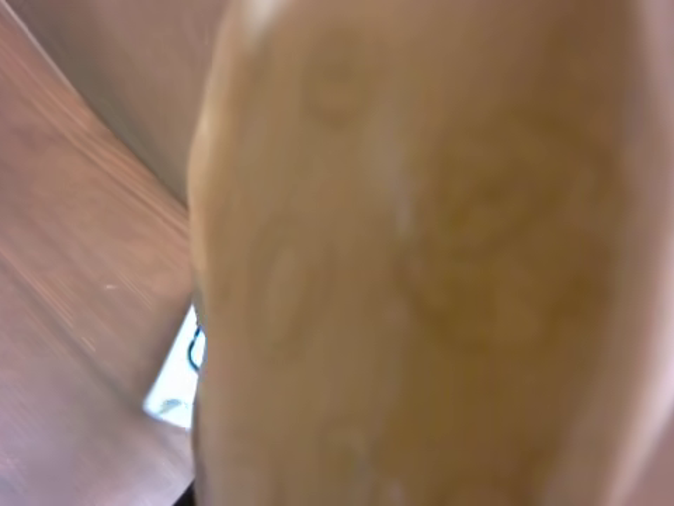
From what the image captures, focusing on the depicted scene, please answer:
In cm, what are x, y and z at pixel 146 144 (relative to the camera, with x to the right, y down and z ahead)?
(-20.2, -11.6, 46.5)

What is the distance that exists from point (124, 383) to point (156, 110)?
0.26m

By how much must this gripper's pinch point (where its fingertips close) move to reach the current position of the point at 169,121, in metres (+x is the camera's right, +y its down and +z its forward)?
(-0.154, -0.162, 0.334)

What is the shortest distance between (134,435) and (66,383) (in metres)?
0.07

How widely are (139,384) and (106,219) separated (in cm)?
16.0

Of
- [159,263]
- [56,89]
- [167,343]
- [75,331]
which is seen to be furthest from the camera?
[56,89]

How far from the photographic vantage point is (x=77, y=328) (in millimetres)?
351

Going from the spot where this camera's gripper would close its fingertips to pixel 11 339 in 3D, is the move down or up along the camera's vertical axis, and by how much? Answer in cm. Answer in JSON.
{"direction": "down", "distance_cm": 3.1}

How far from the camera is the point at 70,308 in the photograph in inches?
13.98

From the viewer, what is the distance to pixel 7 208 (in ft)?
1.21

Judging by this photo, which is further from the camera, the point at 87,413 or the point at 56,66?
the point at 56,66

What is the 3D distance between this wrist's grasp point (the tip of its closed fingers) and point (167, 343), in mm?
321

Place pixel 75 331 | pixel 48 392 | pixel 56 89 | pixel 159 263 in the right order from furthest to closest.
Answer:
pixel 56 89 > pixel 159 263 > pixel 75 331 > pixel 48 392

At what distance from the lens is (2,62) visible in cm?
43.9

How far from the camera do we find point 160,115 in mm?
430

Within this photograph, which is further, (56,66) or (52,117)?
(56,66)

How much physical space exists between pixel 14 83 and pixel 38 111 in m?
0.04

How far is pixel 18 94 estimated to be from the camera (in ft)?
1.41

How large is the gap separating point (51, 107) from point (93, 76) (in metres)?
0.06

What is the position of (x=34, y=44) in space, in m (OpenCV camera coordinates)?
(-0.336, -0.232, 0.472)

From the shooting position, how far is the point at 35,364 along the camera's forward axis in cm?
32.2

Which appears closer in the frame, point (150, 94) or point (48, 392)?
point (48, 392)

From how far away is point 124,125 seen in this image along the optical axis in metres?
0.47

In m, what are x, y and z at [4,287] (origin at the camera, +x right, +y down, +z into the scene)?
(-0.265, 0.028, 0.338)

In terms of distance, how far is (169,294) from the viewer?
405mm

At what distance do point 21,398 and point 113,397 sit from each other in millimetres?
63
